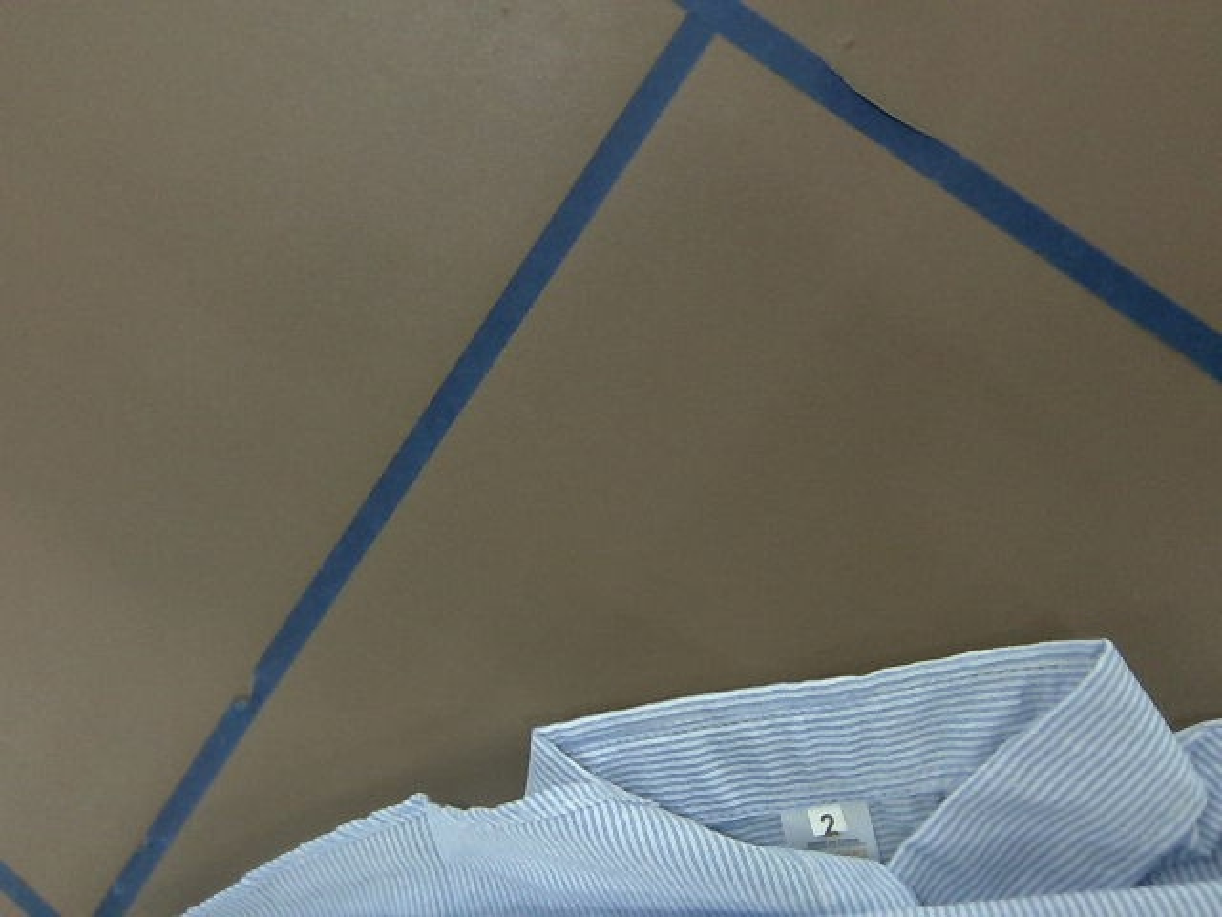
(1) Along whichever side is longest, how long is the size tag seen at (837, 830)? Tell me briefly.
Solution: At its longest, the size tag seen at (837, 830) measures roughly 2.5 centimetres.
